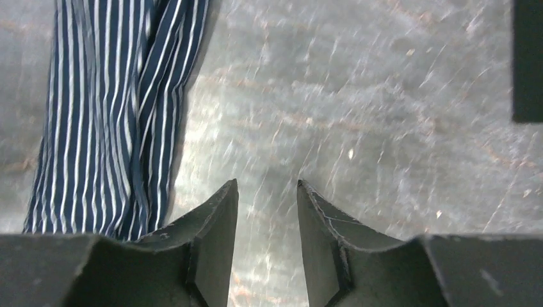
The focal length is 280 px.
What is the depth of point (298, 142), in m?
0.185
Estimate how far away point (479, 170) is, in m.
0.181
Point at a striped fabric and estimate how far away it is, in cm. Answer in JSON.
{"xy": [127, 41], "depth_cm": 17.2}
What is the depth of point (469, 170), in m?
0.182
